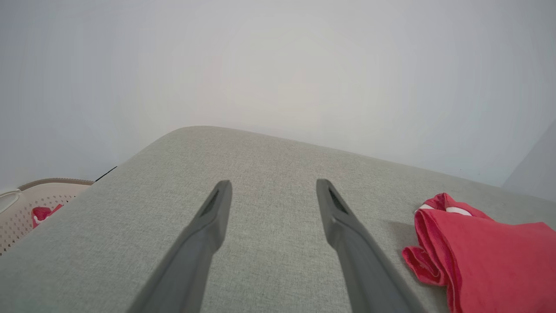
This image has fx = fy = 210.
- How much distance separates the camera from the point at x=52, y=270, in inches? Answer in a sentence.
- The distance from the camera to the point at x=52, y=270 is 6.9 in.
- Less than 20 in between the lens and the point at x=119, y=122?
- No.
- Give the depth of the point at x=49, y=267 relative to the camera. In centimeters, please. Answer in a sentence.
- Looking through the camera, the point at x=49, y=267 is about 17.7 cm away.
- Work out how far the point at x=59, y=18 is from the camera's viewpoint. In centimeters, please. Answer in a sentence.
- The distance from the camera to the point at x=59, y=18 is 48.9 cm.
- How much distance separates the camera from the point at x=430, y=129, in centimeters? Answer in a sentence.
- Relative to the camera, the point at x=430, y=129 sits at a depth of 58.3 cm.
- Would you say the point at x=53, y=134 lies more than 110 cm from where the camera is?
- No.
